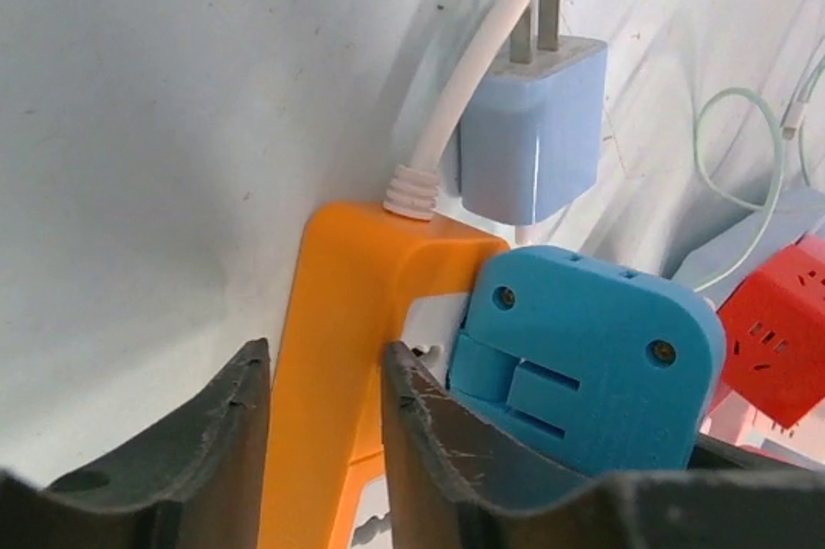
- To make space for a caption beside the orange power strip, away from the blue plug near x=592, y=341, should the image be padded on the right or left edge?
A. left
B. right
- A
- If the orange power strip is handed over to where the blue plug sits, which way does it travel in the image, left or right?
A. right
B. left
- A
